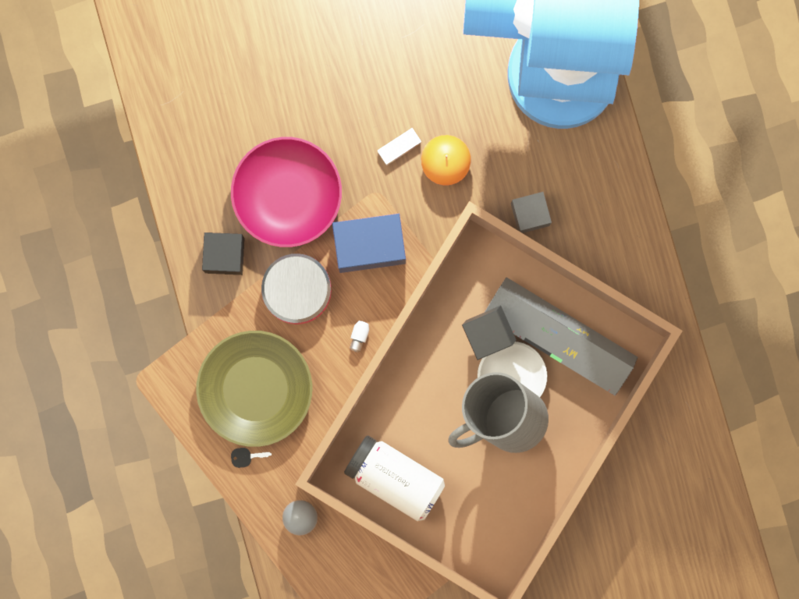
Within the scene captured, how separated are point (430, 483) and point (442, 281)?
0.255m

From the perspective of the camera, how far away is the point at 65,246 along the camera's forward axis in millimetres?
3727

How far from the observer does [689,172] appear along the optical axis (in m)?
3.736

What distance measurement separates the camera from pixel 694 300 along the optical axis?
12.202 ft

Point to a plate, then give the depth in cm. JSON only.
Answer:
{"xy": [253, 388], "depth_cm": 276.3}

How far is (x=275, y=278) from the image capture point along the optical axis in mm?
2743

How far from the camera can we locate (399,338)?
9.085 feet

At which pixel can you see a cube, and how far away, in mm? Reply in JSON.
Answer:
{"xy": [488, 332], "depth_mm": 2688}

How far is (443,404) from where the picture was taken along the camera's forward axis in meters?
2.763

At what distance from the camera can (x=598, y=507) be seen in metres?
2.756

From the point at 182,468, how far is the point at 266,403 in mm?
967

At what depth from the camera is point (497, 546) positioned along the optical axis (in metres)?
2.749

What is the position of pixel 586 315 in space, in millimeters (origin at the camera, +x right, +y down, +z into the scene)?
(231, 20, 2771)

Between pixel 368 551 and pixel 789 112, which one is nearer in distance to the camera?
pixel 368 551

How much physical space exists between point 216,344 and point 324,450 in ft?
0.667

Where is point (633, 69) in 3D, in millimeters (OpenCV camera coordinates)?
(392, -384, 3750)

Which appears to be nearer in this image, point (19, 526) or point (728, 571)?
point (728, 571)

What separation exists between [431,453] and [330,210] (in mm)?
323
